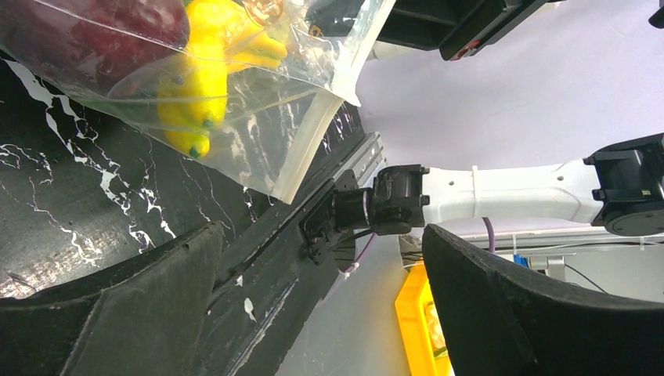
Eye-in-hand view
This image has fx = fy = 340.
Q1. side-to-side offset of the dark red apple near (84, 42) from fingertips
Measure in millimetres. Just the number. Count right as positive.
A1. -93

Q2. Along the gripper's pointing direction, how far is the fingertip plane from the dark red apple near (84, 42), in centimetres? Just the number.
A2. 4.7

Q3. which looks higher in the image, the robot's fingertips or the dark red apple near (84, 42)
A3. the dark red apple near (84, 42)

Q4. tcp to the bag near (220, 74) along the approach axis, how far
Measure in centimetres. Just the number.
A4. 6.5

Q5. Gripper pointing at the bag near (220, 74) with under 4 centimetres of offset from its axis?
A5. nope

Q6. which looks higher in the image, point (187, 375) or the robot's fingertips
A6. the robot's fingertips

